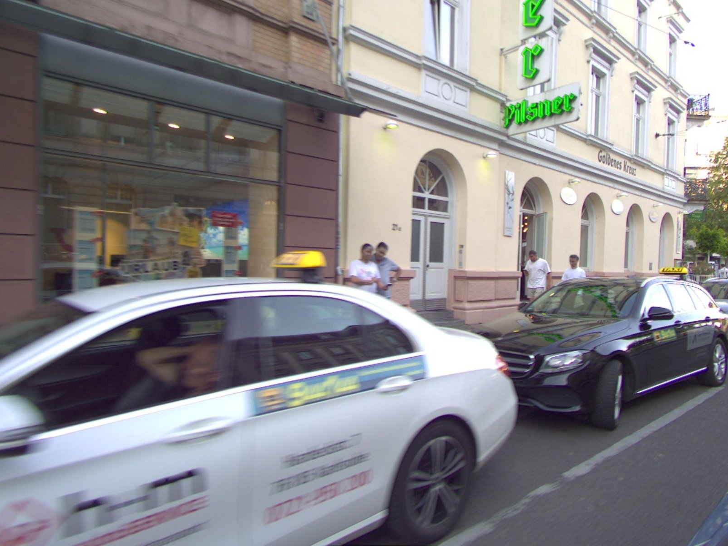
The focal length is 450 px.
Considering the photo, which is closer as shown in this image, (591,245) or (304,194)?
(304,194)

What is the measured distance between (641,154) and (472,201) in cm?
1008

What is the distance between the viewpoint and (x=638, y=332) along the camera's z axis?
16.0 ft

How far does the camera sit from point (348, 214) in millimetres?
8299

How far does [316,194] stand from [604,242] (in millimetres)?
11921

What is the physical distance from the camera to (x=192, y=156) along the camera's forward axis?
8614 millimetres

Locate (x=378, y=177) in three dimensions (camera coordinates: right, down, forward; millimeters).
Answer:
(281, -1780, 8672)

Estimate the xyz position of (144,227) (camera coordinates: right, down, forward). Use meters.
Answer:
(-3.19, -0.64, 6.67)

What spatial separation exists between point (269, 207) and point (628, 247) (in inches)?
630

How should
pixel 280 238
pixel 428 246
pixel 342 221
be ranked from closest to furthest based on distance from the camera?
pixel 280 238 < pixel 342 221 < pixel 428 246

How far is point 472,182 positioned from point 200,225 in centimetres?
617

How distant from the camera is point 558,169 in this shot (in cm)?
1302

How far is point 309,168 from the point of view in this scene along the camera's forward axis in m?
7.44

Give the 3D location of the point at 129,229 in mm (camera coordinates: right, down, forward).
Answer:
(-3337, -600, 6553)

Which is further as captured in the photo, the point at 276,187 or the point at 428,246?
the point at 428,246

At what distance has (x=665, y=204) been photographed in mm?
18498

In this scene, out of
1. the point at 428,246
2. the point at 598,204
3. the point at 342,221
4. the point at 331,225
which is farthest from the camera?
the point at 598,204

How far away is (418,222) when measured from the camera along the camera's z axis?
32.8ft

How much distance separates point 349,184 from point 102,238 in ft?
13.3

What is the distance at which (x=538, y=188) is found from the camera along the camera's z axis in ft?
42.7

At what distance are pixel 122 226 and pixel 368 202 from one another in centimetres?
423

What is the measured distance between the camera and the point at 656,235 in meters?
18.0
